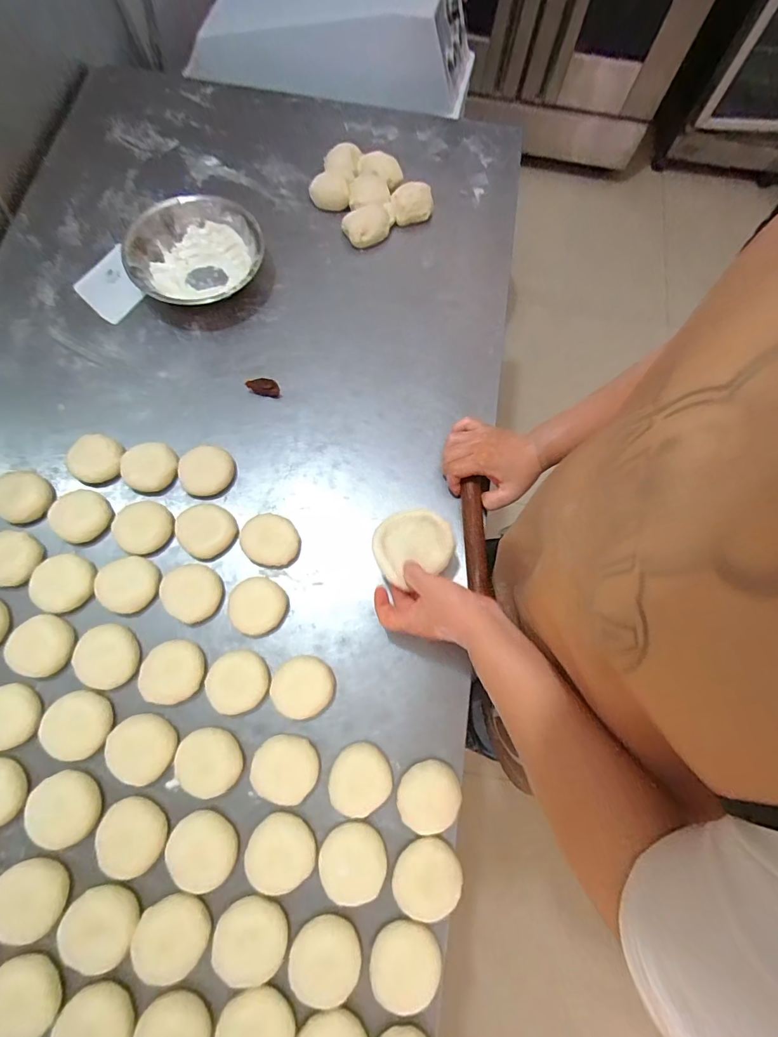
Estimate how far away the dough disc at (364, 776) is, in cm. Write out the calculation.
Endpoints: (359, 742), (359, 819)
True span ~ 8.4 cm
Span in the image = 819 - 742 = 77 px
Focal length ~ 440 px
Depth = focal length * true span / span in the image = 440 * 8.4 / 77 = 48.0 cm
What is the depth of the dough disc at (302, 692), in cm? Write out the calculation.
Endpoints: (269, 689), (335, 689)
True span ~ 7.6 cm
Span in the image = 335 - 269 = 66 px
Depth = focal length * true span / span in the image = 440 * 7.6 / 66 = 50.7 cm
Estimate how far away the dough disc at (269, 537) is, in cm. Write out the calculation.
Endpoints: (239, 540), (301, 540)
True span ~ 7.8 cm
Span in the image = 301 - 239 = 62 px
Depth = focal length * true span / span in the image = 440 * 7.8 / 62 = 55.4 cm
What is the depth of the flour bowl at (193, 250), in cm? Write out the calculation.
Endpoints: (121, 250), (264, 250)
True span ~ 21.5 cm
Span in the image = 264 - 121 = 143 px
Depth = focal length * true span / span in the image = 440 * 21.5 / 143 = 66.2 cm
